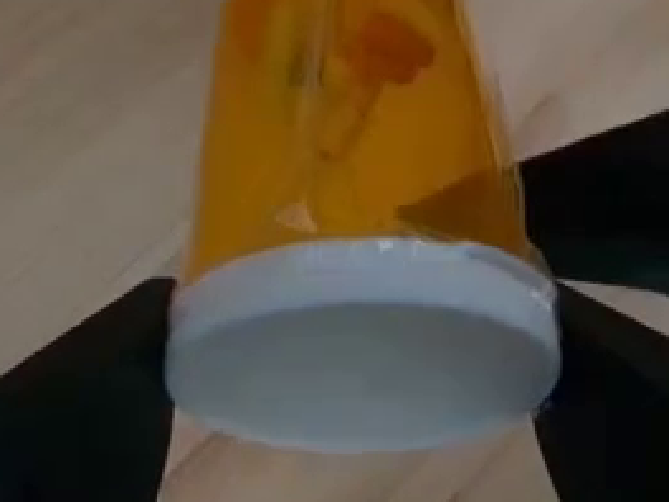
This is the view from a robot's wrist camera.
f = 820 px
[INFO] the orange medicine bottle @ (345, 100) distance from viewpoint: 9 cm
[INFO] point (143, 166) depth (from camera): 20 cm
[INFO] dist the orange medicine bottle @ (345, 100) to point (89, 346): 4 cm
[INFO] point (191, 84) camera range: 20 cm
[INFO] point (89, 346) distance to camera: 8 cm
